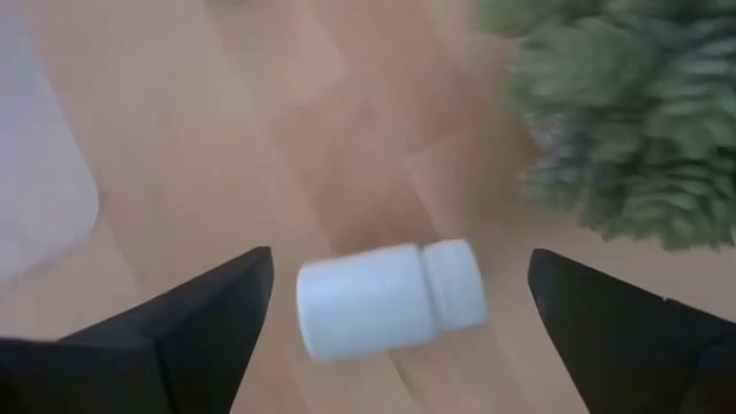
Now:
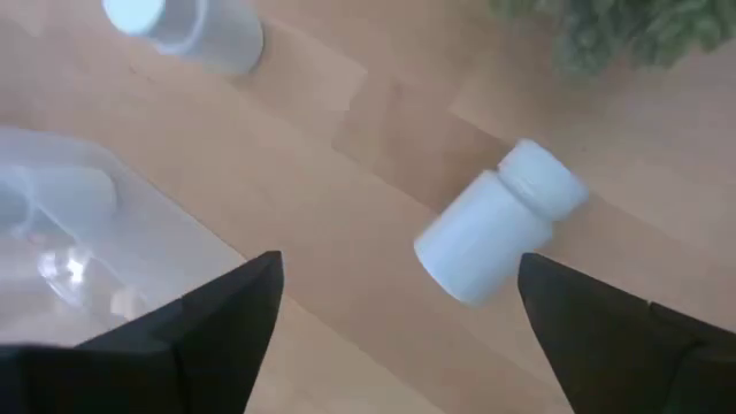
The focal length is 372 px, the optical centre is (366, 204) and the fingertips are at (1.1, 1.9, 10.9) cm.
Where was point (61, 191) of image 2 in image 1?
out of view
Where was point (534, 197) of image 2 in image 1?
[441, 296]
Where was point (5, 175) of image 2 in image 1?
out of view
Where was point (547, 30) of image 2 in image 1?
[522, 148]
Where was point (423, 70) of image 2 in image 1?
[400, 112]
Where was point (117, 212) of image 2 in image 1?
out of view
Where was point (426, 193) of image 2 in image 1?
[336, 229]
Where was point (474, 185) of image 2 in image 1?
[392, 249]
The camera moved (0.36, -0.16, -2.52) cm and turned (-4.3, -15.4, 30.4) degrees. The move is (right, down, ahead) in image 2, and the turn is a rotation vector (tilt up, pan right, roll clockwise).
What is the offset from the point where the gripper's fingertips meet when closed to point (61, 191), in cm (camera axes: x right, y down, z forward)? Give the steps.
Same point in image 1: out of view, so can't triangulate
Depth by eye ≈ 22.6 cm
Right of the camera ≈ -18.8 cm
Down from the camera ≈ -0.8 cm
From the fingertips = (right, down, depth) - fingertips = (-18.8, -0.8, 22.6) - (1.1, 1.9, 10.9) = (-19.9, -2.7, 11.7) cm
If I closed now, would that point be between the fingertips? no
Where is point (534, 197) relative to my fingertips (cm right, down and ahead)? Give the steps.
Same point in image 1: (441, 296)
Lens distortion: small
Corrected for the turn = (441, 296) rotated by (4.3, 15.4, -30.4) degrees = (582, 193)
Disparity in x = 582 - 534 = 48 px
Pixels from centre = 582 - 366 = 216 px
Depth = (focal length * move right - pixels from centre * move ahead) / disparity = (372 * 0.36 - 216 * (-2.52)) / 48 = (133.92 - (-544.32)) / 48 = 678.24 / 48 = 14.1 cm
Right of the camera = (x - centre x) * depth / focal length = (534 - 366) * 14.1 / 372 = 6.4 cm
Down from the camera = (y - centre y) * depth / focal length = (197 - 204) * 14.1 / 372 = -0.3 cm
From the fingertips = (right, down, depth) - fingertips = (6.4, -0.3, 14.1) - (1.1, 1.9, 10.9) = (5.3, -2.2, 3.2) cm
If I closed now, would that point be between the fingertips? no
